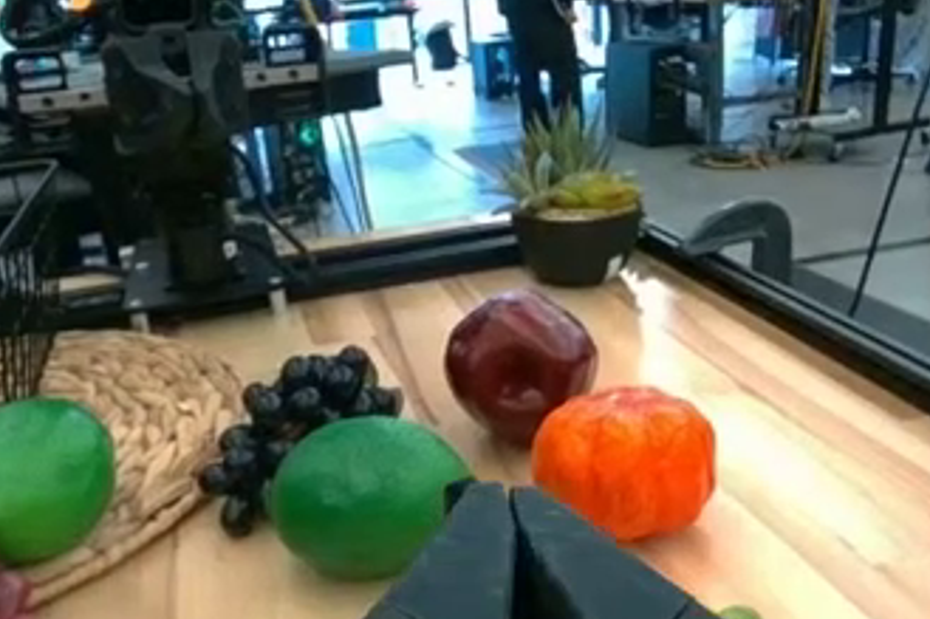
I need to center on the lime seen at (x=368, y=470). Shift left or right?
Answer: Left for the lime seen at (x=368, y=470).
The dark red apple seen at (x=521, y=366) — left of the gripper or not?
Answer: No
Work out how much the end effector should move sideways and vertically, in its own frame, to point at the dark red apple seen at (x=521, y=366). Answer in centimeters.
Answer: You'd move 4cm right and 11cm down.
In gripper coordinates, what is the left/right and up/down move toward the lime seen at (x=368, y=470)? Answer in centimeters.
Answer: The gripper should go 3cm left and 12cm down.
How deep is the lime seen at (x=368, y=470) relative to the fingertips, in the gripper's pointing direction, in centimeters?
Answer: Estimated 24cm.
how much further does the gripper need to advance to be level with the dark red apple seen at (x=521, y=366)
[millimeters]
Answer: About 330mm along the axis.
